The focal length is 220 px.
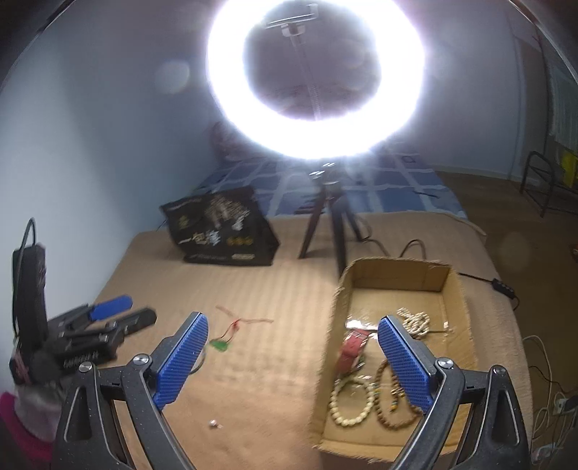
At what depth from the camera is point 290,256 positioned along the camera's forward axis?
44.7cm

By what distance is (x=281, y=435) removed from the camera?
20.3 cm

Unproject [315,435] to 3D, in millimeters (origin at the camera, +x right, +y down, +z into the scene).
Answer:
(25, 188, 169)

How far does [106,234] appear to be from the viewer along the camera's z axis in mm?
511

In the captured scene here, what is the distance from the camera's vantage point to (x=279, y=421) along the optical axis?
219 mm

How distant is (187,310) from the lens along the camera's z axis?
1.264 ft

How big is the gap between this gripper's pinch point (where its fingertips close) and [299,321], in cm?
21.5

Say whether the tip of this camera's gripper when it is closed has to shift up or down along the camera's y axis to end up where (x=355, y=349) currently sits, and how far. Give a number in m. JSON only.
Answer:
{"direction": "down", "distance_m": 0.072}

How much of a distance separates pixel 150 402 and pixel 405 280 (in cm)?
35.0

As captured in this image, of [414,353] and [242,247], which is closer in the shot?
[414,353]

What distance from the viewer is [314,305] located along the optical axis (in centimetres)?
34.9

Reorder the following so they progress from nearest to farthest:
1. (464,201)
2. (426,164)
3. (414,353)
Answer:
(414,353), (426,164), (464,201)

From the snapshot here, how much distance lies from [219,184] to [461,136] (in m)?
1.667

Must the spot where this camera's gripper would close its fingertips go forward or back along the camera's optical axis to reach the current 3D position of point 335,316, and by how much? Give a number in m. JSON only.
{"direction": "forward", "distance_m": 0.138}

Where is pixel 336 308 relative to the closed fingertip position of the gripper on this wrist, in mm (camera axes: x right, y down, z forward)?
(56, 35, 142)

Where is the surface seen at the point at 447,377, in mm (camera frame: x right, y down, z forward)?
(58, 47, 57)

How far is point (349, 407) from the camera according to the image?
0.212 metres

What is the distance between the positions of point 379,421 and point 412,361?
20.0cm

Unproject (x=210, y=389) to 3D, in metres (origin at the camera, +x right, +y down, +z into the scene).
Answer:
(-0.117, 0.201, 0.262)

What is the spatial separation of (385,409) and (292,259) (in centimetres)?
31.6

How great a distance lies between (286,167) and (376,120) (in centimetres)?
69.1

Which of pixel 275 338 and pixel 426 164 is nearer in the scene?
pixel 275 338

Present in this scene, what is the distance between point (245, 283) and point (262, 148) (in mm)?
826

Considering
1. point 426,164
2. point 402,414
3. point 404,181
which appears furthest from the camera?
point 426,164

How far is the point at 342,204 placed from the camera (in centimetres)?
32.0

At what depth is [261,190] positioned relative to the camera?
740 mm

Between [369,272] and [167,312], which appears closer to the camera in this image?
[369,272]
